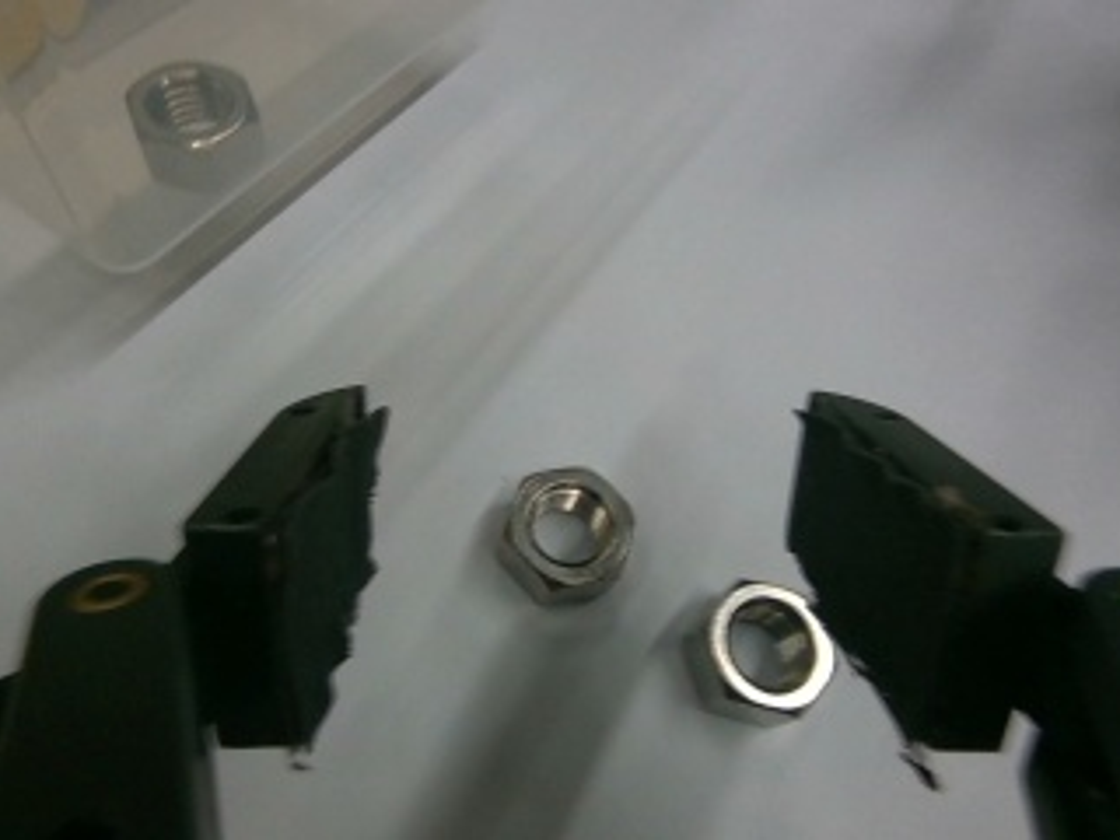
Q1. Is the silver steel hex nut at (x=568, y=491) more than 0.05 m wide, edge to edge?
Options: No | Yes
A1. No

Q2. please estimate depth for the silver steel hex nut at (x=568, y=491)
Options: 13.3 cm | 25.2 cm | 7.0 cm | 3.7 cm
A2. 13.3 cm

